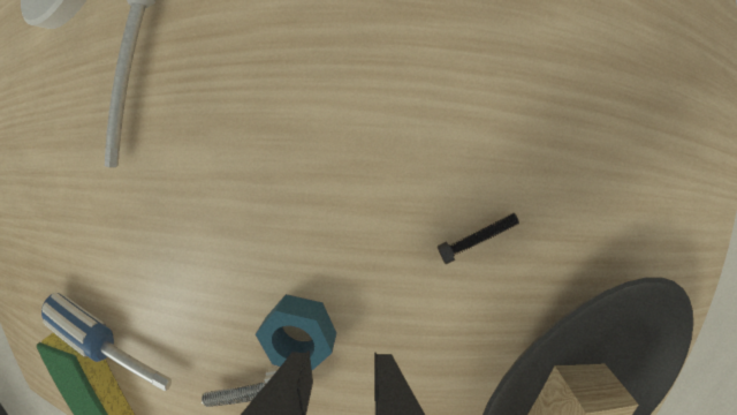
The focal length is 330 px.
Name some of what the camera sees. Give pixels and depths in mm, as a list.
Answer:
- cube [583, 392]: 127 mm
- bolt [476, 238]: 136 mm
- bowl [612, 338]: 148 mm
- sponge [82, 379]: 145 mm
- screwdriver [122, 80]: 121 mm
- nut [301, 317]: 136 mm

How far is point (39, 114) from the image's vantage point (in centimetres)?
13.8

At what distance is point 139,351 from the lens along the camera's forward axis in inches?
6.66

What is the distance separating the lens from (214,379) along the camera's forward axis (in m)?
0.169

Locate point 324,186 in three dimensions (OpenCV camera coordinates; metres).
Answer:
(-0.019, -0.009, 0.140)

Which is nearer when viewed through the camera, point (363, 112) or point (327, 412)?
point (363, 112)

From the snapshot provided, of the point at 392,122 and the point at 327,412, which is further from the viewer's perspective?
the point at 327,412

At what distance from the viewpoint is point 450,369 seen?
15.8 centimetres

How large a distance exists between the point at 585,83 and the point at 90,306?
1.064ft

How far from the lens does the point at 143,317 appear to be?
0.162m

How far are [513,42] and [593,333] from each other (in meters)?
0.159

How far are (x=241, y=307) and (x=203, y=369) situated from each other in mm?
61

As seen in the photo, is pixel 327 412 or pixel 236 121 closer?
pixel 236 121

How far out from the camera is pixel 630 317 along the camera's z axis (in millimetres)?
143

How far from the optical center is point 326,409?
168mm

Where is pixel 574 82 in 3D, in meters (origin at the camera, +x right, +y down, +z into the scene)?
(0.095, -0.058, 0.124)

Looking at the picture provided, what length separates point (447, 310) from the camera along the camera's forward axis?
150 millimetres

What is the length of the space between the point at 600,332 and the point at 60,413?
54.0 centimetres
